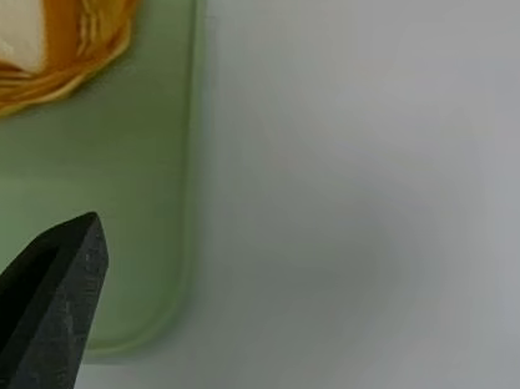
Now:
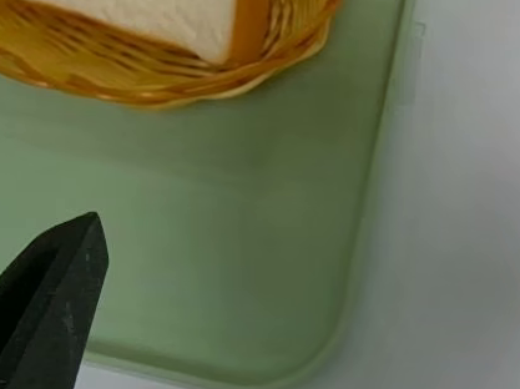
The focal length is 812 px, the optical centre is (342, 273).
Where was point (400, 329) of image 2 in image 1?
[236, 280]
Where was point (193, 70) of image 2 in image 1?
[17, 81]
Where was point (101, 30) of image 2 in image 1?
out of view
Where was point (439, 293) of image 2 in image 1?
[264, 244]
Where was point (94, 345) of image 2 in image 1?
out of view
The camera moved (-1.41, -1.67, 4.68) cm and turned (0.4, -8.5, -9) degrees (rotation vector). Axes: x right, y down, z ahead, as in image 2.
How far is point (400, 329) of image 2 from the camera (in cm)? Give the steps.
Same point in image 1: (236, 280)
Lens distortion: small
Corrected for the turn = (236, 280) rotated by (-0.4, 8.5, 9) degrees = (356, 278)
Disparity in y = 278 - 329 = -51 px
Pixels from centre = 278 - 273 = 5 px
Depth = (focal length * move down - pixels from centre * move ahead) / disparity = (812 * (-1.67) - 5 * 4.68) / (-51) = (-1356.04 - 23.4) / (-51) = -1379.44 / (-51) = 27.0 cm
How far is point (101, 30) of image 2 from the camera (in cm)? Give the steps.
Same point in image 1: out of view, so can't triangulate
Estimated depth ~ 29.0 cm
